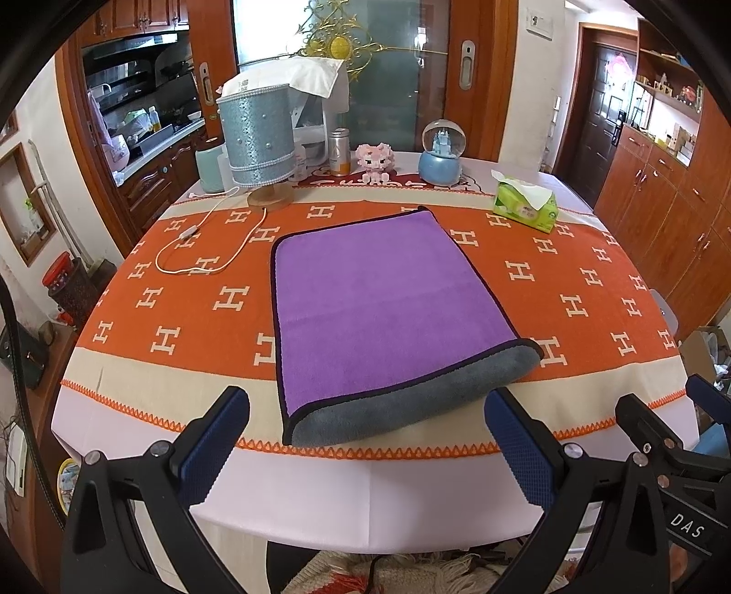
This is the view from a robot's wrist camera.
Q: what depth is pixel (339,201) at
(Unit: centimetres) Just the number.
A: 53.1
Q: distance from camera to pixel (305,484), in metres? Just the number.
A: 0.224
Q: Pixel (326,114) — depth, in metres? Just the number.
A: 0.556
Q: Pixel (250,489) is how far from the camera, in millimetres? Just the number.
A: 216
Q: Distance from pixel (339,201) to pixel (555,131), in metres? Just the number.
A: 3.270
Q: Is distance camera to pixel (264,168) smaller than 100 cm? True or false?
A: True.
